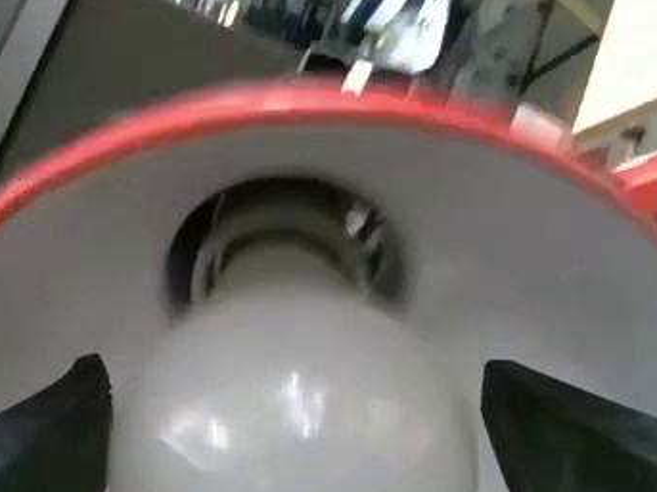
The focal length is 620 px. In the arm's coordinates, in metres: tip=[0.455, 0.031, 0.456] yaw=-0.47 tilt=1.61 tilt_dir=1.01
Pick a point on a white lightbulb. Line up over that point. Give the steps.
White lightbulb: pixel (290, 441)
Spot straight below the gripper: (305, 384)
Offset right in the image ≈ -0.004 m
Offset up in the image ≈ -0.014 m
Image right, in the arm's axes = (cos(yaw), sin(yaw)) = (cos(-0.47), sin(-0.47)) = (0.892, -0.453)
Image up, in the arm's axes = (-sin(yaw), cos(yaw)) = (0.453, 0.892)
Move = offset right · image right + offset up · image up = -0.004 · (0.892, -0.453) + (-0.014) · (0.453, 0.892) = (-0.010, -0.011) m
New position = tip + move = (0.455, 0.031) + (-0.010, -0.011) = (0.445, 0.020) m
Distance to move = √((-0.010)² + (-0.011)²) = 0.015 m
Already lined up (within 0.02 m)? 0.015 < 0.02, so yes
